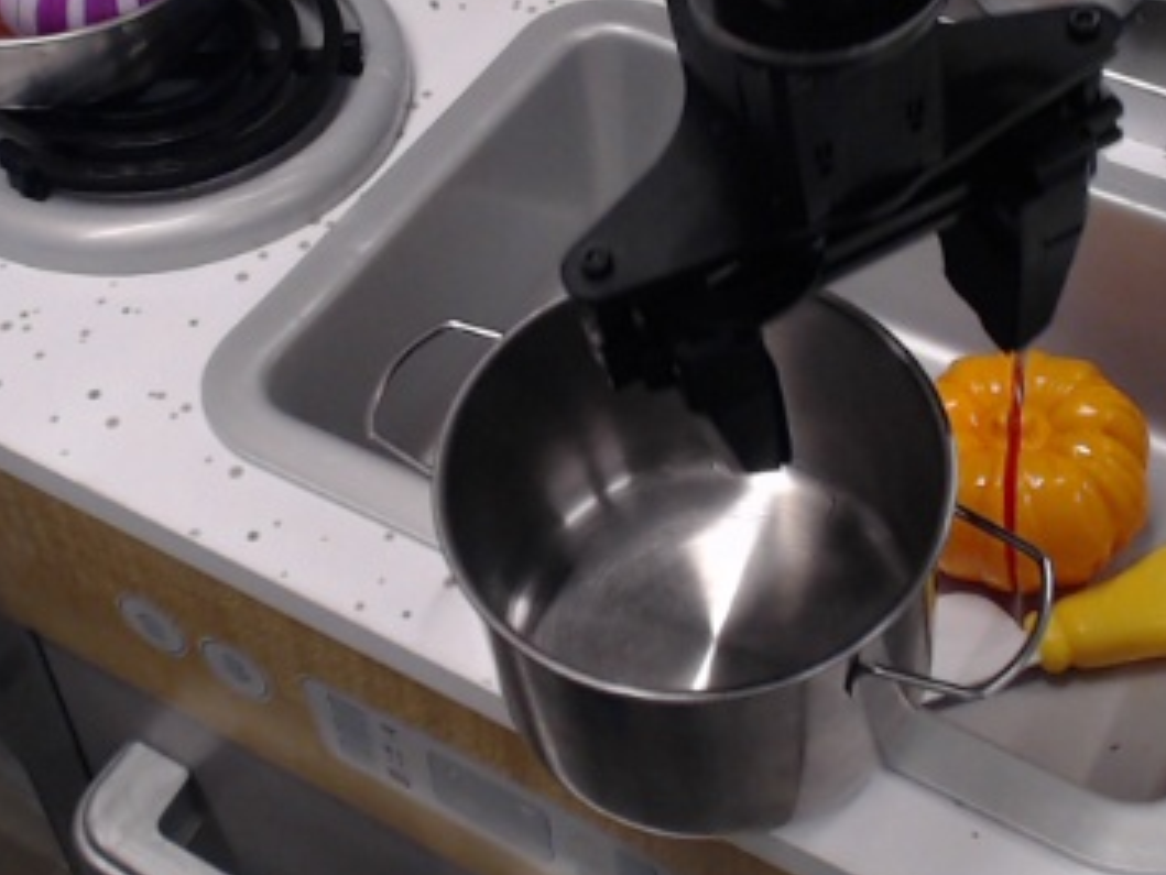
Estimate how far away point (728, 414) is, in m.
0.345
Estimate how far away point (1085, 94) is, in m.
0.345
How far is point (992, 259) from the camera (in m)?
0.368
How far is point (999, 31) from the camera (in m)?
0.338
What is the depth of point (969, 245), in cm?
37.7
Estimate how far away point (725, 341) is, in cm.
33.0
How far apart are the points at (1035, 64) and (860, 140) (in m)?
0.040
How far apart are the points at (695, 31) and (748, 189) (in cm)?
2.7
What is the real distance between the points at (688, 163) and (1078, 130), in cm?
7.0
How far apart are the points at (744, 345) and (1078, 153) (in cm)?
6.6
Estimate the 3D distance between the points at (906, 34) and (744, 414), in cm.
8.9
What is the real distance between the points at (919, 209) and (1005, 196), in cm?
1.5
